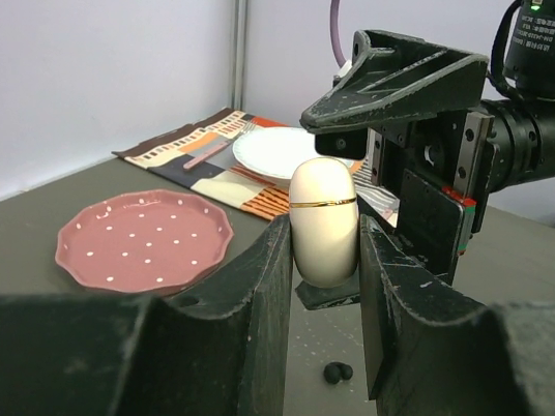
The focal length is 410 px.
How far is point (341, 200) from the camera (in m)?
0.13
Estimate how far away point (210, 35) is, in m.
0.83
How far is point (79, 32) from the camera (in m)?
0.59
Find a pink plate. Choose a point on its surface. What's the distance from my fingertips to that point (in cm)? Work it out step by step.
Where the fingertips would meet: pixel (325, 226), depth: about 14.9 cm
Pink plate: pixel (159, 240), depth: about 50.1 cm
Forward = object depth - fingertip depth = 50.1 - 14.9 = 35.2 cm
Right of the fingertips: about -20.4 cm
Down from the fingertips: about 6.3 cm
Total distance = sqrt(forward^2 + right^2 + down^2) = sqrt(35.2^2 + (-20.4)^2 + 6.3^2) = 41.2 cm
